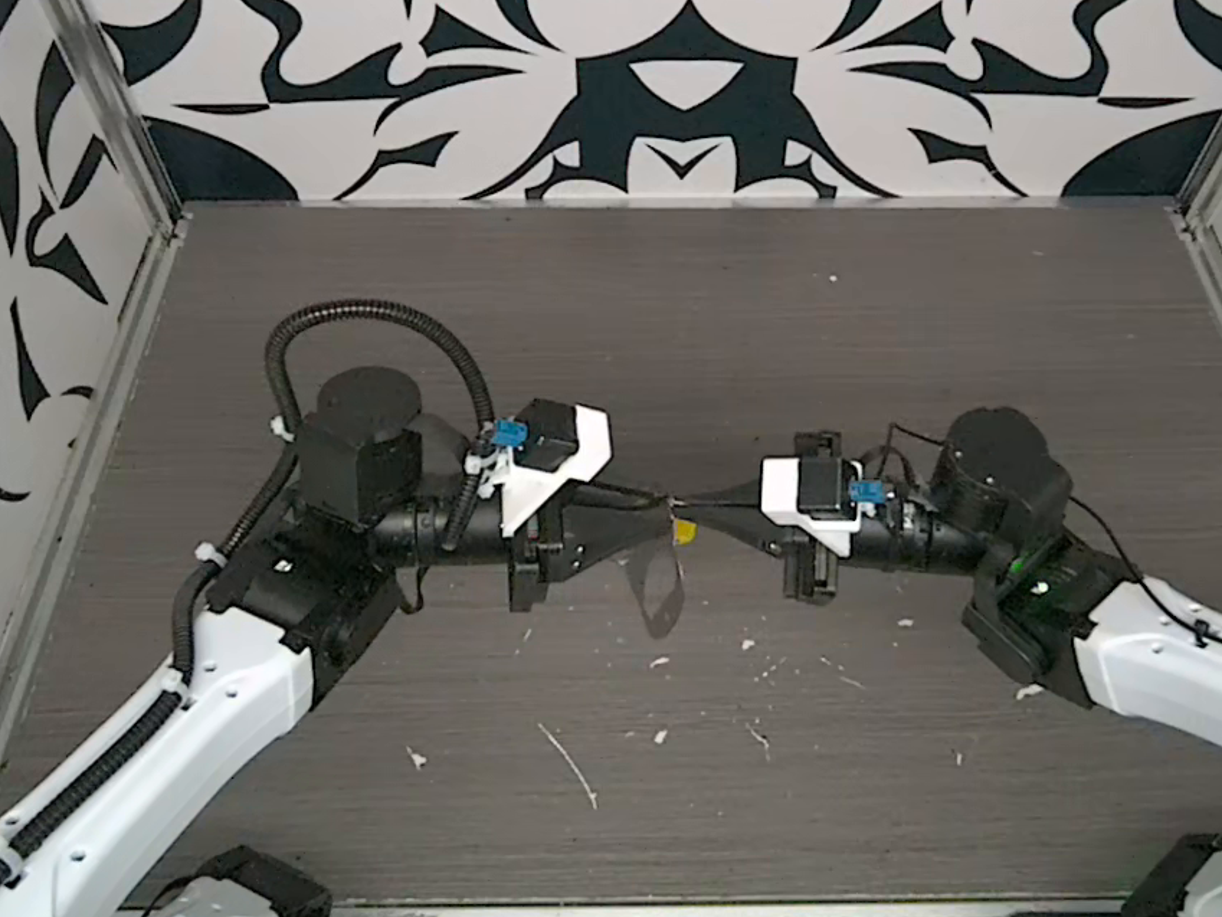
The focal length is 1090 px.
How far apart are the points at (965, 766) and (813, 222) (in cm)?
62.3
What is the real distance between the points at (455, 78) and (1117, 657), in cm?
83.4
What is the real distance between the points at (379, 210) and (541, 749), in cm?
62.3
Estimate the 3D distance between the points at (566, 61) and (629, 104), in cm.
8.6
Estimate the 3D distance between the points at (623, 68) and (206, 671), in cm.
77.9
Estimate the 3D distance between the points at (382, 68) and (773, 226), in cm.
45.6
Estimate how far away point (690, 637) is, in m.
0.917
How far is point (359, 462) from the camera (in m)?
0.575
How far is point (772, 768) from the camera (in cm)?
85.1
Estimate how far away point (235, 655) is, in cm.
53.5
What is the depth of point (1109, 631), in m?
0.582
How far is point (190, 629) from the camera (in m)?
0.540
